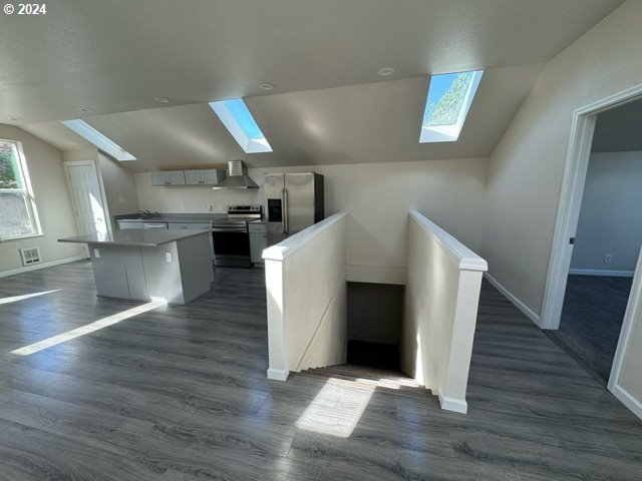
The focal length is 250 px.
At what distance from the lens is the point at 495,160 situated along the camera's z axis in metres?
3.97

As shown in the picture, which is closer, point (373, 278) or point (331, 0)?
point (331, 0)

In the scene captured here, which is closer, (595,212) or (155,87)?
(155,87)

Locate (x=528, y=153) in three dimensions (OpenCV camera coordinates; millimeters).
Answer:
(2470, -1034, 2936)

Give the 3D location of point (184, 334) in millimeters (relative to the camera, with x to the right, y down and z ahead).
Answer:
(-1420, 972, 2553)

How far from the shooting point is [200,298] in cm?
347

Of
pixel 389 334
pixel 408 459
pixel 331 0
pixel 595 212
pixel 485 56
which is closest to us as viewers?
pixel 408 459

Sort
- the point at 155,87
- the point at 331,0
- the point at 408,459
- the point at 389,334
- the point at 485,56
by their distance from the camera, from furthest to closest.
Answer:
the point at 389,334 > the point at 155,87 > the point at 485,56 > the point at 331,0 > the point at 408,459

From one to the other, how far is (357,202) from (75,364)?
14.4ft

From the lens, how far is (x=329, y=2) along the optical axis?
5.72 feet

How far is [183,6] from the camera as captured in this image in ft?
5.78

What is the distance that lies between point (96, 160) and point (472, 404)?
740 cm

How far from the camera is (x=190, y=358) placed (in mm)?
2170

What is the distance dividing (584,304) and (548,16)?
3199mm

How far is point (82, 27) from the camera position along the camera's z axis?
1929 millimetres

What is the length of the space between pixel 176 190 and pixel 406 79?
17.7 feet

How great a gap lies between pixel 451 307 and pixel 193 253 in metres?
3.20

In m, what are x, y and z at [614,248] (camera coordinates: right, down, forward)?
(4.73, 0.12, 3.97)

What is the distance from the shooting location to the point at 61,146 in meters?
5.21

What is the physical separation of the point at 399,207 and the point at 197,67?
3754mm

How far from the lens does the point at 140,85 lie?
2875 mm

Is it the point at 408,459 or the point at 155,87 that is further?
the point at 155,87

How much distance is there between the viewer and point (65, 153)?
536cm
